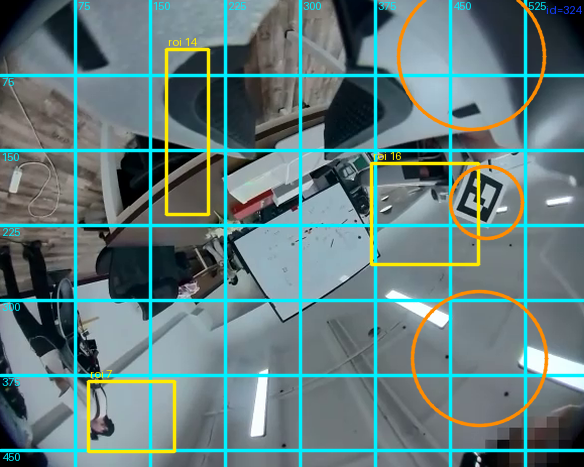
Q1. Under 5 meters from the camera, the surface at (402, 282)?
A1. yes

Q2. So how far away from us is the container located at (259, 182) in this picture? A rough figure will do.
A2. 0.6 meters

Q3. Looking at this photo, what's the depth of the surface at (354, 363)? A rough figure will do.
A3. 2.0 meters

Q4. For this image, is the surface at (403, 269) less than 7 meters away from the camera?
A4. yes

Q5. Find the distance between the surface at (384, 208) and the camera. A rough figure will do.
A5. 4.2 meters

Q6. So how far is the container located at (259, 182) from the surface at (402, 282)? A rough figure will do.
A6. 4.4 meters

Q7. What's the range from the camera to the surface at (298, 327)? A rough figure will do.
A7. 3.3 meters

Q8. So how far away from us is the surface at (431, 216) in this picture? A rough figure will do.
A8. 3.6 meters

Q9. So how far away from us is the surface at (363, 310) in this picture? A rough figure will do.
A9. 3.4 meters

